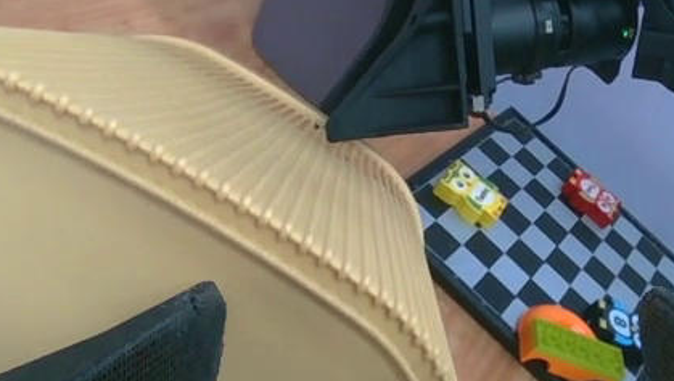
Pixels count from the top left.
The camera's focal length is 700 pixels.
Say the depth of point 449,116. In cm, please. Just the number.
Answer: 40
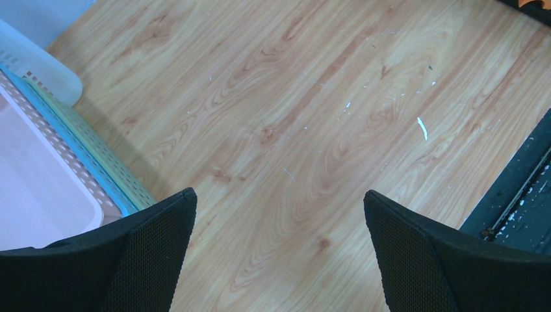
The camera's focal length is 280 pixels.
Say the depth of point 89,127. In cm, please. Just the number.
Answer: 44
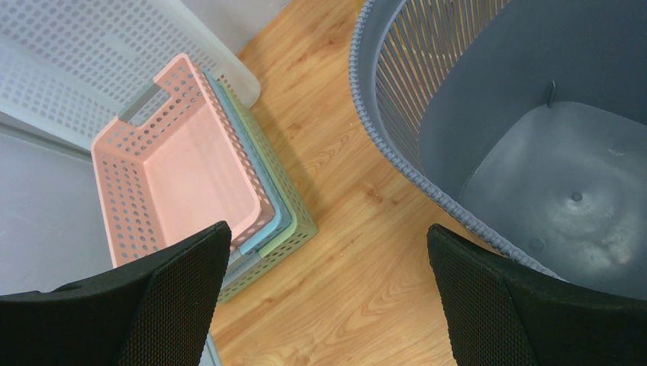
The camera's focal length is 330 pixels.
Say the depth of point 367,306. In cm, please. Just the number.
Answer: 41
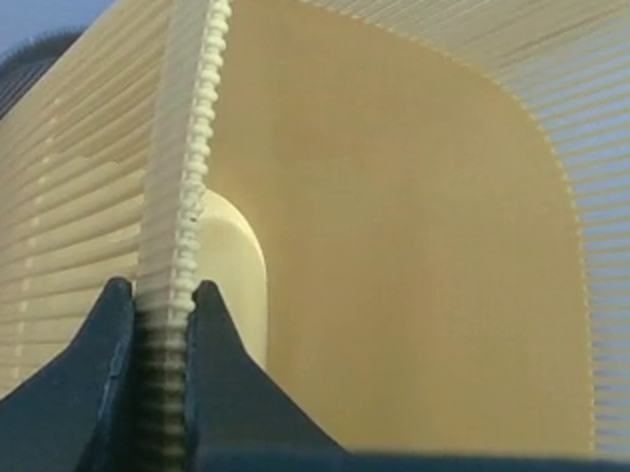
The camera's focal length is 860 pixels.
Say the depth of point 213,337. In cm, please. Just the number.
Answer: 11
